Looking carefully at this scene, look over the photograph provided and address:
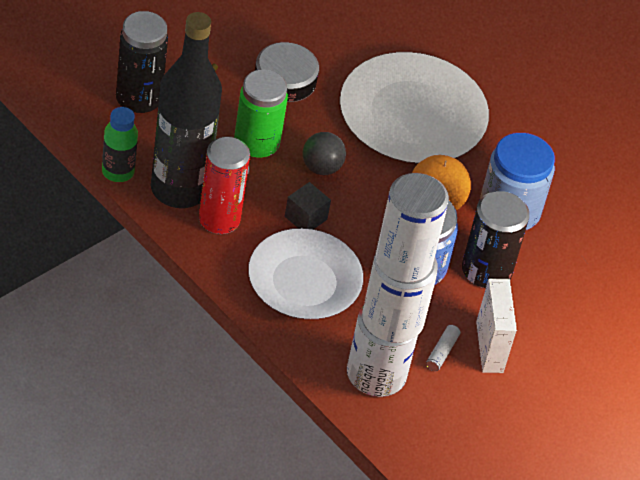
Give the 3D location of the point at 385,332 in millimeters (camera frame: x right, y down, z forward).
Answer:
(77, 108, 2709)

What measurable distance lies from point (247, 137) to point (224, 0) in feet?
0.958

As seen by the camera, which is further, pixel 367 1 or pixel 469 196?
pixel 367 1

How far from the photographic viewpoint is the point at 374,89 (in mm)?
3129

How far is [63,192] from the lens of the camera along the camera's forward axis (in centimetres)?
379.4

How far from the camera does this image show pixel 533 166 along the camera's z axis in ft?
9.618

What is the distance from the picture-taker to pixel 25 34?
10.251 ft

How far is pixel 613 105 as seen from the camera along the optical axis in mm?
3173

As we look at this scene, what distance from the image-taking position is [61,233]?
3875mm

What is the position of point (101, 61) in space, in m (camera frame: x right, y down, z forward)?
(-0.294, -0.240, 3.110)

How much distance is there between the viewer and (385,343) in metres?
2.726

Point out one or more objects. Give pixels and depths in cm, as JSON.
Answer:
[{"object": "battery", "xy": [443, 348], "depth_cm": 284.6}, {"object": "can", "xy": [224, 185], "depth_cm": 286.5}]

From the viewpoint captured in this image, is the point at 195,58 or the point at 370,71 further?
the point at 370,71

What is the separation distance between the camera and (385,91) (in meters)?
3.132

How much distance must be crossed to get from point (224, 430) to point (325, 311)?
0.938 metres

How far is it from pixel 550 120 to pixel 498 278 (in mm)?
318

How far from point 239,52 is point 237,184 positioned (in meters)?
0.338

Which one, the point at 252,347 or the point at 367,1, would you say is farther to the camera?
the point at 367,1
